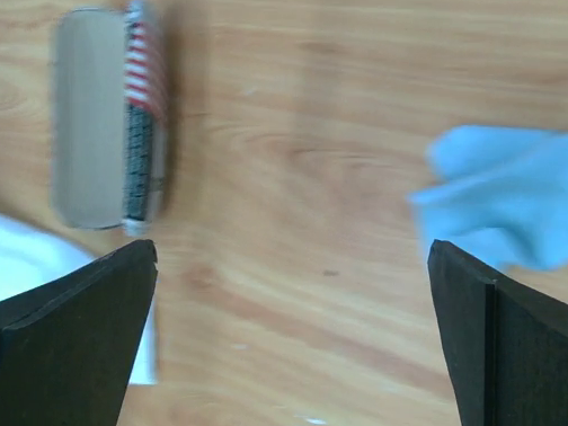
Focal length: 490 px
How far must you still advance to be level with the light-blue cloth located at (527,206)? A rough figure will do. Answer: around 64 mm
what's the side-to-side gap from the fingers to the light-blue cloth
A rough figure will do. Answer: right 112 mm
